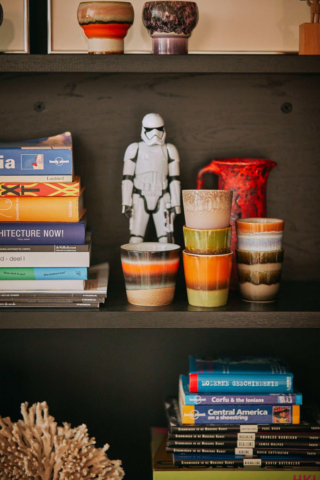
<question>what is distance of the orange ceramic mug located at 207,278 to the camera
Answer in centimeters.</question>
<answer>113.6 cm</answer>
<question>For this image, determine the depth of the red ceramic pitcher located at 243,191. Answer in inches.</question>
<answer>48.5 in</answer>
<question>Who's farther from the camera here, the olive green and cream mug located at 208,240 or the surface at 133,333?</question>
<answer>the surface at 133,333</answer>
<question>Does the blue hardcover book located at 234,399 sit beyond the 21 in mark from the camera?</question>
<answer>yes</answer>
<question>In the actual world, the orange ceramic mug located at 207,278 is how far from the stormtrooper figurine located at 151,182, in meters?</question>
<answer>0.211 m</answer>
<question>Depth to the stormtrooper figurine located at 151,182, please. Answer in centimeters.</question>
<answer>123.8 cm</answer>
